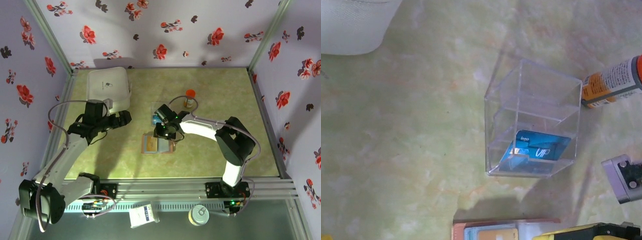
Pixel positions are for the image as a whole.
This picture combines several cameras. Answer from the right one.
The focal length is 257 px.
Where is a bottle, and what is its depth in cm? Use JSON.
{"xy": [622, 75], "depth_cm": 35.6}
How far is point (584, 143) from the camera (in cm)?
40.7
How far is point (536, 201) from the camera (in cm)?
33.4
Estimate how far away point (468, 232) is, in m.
0.266
